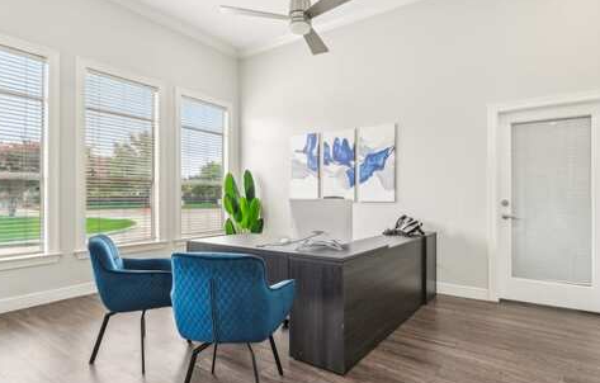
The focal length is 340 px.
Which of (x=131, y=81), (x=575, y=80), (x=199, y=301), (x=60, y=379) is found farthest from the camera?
(x=131, y=81)

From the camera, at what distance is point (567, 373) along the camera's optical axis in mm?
2035

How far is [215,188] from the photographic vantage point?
18.5ft

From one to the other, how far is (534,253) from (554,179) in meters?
0.79

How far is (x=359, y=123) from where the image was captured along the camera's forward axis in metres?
4.49

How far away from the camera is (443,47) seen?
3.85 metres

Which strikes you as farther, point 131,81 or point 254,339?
point 131,81

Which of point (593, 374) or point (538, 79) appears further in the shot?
point (538, 79)

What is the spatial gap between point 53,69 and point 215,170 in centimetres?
242

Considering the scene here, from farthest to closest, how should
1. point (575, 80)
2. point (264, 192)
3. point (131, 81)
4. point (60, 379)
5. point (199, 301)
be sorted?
point (264, 192), point (131, 81), point (575, 80), point (60, 379), point (199, 301)

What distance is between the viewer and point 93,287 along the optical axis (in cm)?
409

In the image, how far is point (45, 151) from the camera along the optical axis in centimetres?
377

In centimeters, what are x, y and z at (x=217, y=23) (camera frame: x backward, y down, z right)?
(-500, -243, -117)

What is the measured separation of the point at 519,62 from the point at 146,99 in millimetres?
4545

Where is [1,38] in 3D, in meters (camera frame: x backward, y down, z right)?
(-3.47, -1.47, -2.86)

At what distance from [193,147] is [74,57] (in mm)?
1801

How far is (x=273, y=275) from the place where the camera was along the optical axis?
2.53 metres

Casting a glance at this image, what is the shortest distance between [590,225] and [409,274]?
6.01 ft

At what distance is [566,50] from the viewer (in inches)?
123

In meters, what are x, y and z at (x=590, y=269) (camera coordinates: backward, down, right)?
(-3.07, 0.76, 2.83)

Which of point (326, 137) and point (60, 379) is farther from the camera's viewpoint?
point (326, 137)

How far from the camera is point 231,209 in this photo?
5.31 m

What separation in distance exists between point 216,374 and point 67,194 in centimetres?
291
